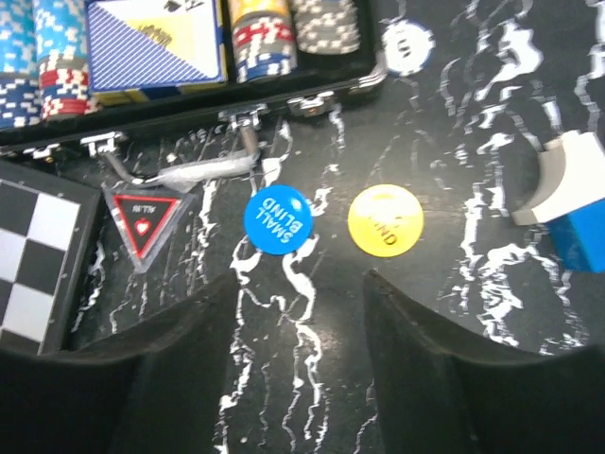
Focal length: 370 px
- the spot at (421, 402) or the spot at (360, 430) nearer to camera
- The spot at (421, 402).
- Is the spot at (463, 126) less than 200 millimetres out from the lens?
- No.
- If I'm looking through this camera, how far away is the spot at (526, 166) (millimeters)?
- 249 millimetres.
- How far into the scene is the spot at (186, 102), counting from the camera (millimeters)?
- 242 millimetres.
- Please report the distance between the lens and the spot at (527, 132). Give it in millimeters.
- 250 millimetres.
- Calculate the distance from the spot at (23, 61) to the spot at (186, 102). Give it in millimeters.
- 130 millimetres.
- Depth to the spot at (23, 61), please. Give it in millimeters.
- 261 millimetres.
